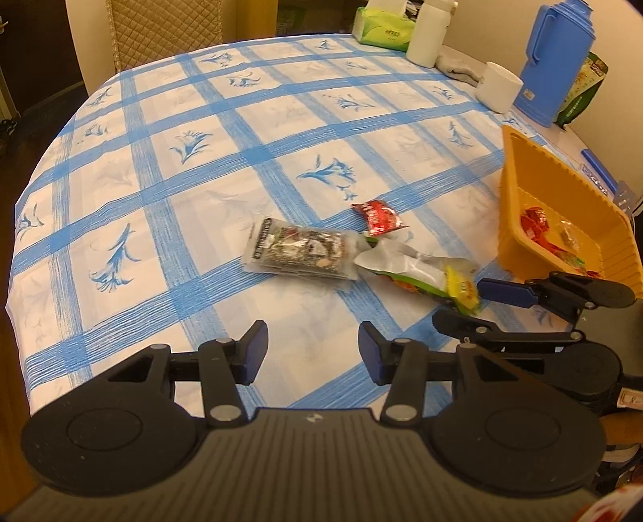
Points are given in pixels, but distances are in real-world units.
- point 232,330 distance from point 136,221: 14.0 cm.
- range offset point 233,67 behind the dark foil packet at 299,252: 20.0 cm.
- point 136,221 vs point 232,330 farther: Point 136,221.
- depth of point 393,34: 52.2 cm.
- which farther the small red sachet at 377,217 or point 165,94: Point 165,94.
